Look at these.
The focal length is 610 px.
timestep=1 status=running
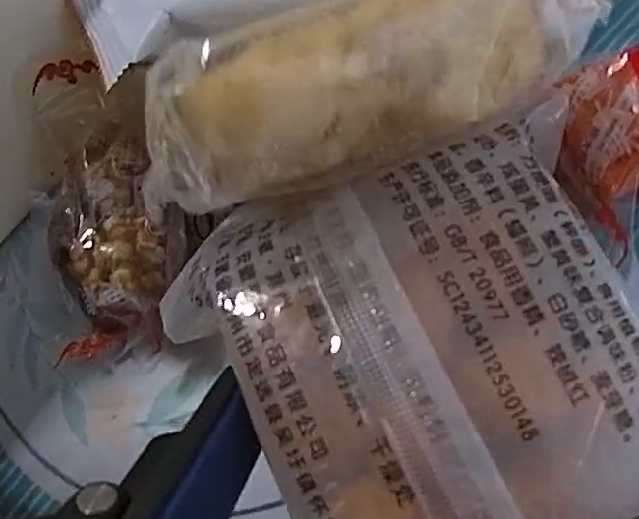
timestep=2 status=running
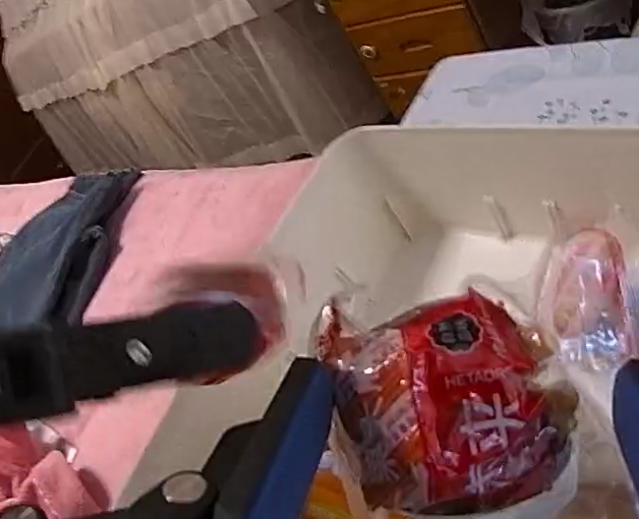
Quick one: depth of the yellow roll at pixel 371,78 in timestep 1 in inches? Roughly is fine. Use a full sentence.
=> The yellow roll at pixel 371,78 in timestep 1 has a depth from the camera of 4 inches.
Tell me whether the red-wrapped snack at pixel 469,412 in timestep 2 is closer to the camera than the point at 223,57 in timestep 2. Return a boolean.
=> true
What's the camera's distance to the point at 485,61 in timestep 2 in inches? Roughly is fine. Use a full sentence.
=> In camera coordinates, the point at 485,61 in timestep 2 has a depth of 19 inches.
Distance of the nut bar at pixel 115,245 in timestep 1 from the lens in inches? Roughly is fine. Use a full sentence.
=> The scene depth at the nut bar at pixel 115,245 in timestep 1 is 6 inches.
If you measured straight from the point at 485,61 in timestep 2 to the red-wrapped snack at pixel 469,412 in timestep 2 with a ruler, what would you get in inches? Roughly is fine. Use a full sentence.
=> As the crow flies, the point at 485,61 in timestep 2 to the red-wrapped snack at pixel 469,412 in timestep 2 is 18 inches.
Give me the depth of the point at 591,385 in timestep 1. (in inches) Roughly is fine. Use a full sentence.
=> From the lens, the point at 591,385 in timestep 1 is about 3 inches away.
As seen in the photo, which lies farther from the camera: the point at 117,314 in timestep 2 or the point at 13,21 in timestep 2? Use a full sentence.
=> Checking the point at 117,314 in timestep 2 against the point at 13,21 in timestep 2, the farther from the camera turns out to be the point at 13,21 in timestep 2.
